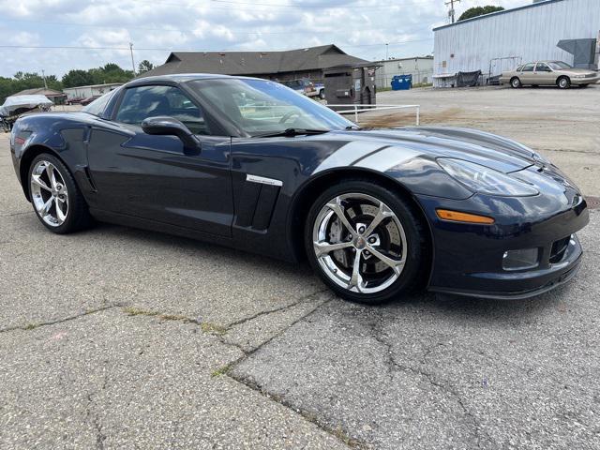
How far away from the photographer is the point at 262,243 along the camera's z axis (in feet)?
10.4

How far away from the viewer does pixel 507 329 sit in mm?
2555

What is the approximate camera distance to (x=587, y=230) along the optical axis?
13.6 ft

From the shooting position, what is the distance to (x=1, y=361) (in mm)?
2404

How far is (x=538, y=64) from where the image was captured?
2831 cm

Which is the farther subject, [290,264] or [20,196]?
[20,196]

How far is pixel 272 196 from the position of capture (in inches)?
120

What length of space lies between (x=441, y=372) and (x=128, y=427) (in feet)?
4.27

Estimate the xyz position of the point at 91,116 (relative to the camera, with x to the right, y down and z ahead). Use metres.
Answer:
(-1.73, -0.90, 4.18)

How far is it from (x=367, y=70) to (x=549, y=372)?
54.5 feet

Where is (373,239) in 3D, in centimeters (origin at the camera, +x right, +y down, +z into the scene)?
(41, 8, 279)

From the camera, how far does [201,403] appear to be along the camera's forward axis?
203 cm

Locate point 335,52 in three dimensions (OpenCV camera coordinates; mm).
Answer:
(3969, -19420, 56812)

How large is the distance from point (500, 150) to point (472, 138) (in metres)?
0.29

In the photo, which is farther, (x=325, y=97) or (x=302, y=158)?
(x=325, y=97)

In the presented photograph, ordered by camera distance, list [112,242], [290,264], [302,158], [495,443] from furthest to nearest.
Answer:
1. [112,242]
2. [290,264]
3. [302,158]
4. [495,443]

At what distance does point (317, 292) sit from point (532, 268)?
1215 millimetres

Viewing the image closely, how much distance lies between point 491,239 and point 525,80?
30.7 meters

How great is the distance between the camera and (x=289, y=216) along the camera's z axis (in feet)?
9.82

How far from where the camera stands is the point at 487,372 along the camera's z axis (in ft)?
7.17

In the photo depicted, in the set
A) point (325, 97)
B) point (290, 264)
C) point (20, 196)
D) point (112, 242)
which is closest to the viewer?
point (290, 264)

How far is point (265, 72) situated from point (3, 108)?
35158 millimetres
